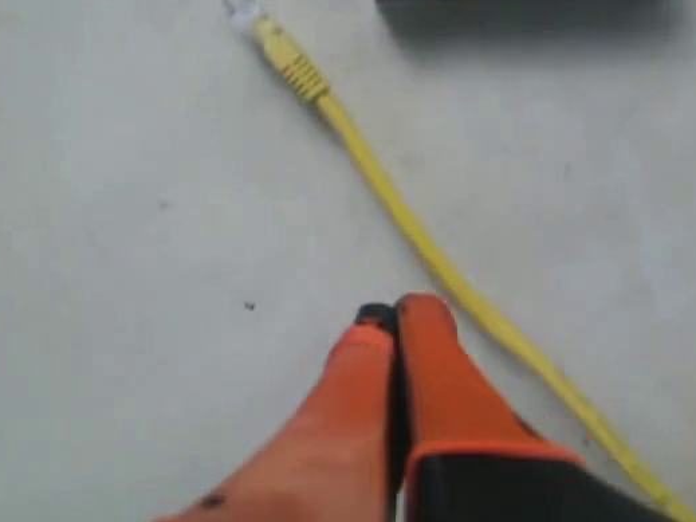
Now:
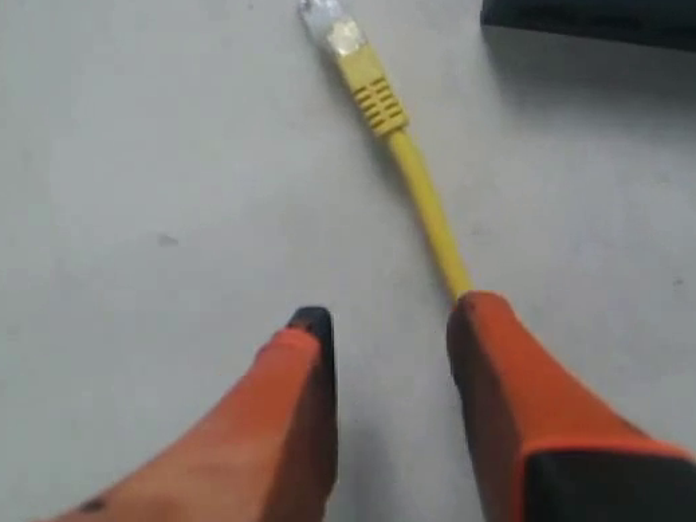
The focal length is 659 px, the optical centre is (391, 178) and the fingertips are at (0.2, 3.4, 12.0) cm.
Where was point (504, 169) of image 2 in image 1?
[418, 110]
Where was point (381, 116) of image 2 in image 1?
[306, 86]
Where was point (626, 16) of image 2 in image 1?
out of view
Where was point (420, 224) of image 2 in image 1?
[357, 166]
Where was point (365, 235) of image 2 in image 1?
[315, 179]
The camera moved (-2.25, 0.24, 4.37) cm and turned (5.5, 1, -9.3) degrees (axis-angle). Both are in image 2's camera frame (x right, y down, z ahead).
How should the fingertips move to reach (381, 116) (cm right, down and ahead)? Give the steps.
Same point in image 1: (306, 86)
Lens distortion: small
With the camera's turn undone = (306, 86) rotated by (-5.5, -1, 9.3) degrees = (306, 136)
Parallax in x = 306 - 381 = -75 px
Pixels from centre = 306 - 391 = -85 px
Depth = (focal length * move right - pixels from centre * move ahead) / parallax = (659 * (-2.25) - (-85) * 4.37) / (-75) = (-1482.75 - (-371.45)) / (-75) = -1111.3 / (-75) = 14.8 cm
Right of the camera = (x - centre x) * depth / focal length = (381 - 391) * 14.8 / 659 = -0.2 cm
Down from the camera = (y - centre y) * depth / focal length = (116 - 178) * 14.8 / 659 = -1.4 cm
From the fingertips = (right, down, depth) - fingertips = (-0.2, -1.4, 14.8) - (0.2, 3.4, 12.0) = (-0.4, -4.8, 2.8) cm
Between the fingers? no
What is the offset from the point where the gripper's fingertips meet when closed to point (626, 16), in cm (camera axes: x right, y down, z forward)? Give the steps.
Same point in image 1: out of view, so can't triangulate
Depth ≈ 13.9 cm
Right of the camera = (x - centre x) * depth / focal length = (626 - 391) * 13.9 / 659 = 5.0 cm
Down from the camera = (y - centre y) * depth / focal length = (16 - 178) * 13.9 / 659 = -3.4 cm
From the fingertips = (right, down, depth) - fingertips = (5.0, -3.4, 13.9) - (0.2, 3.4, 12.0) = (4.8, -6.8, 1.9) cm
Between the fingers? no
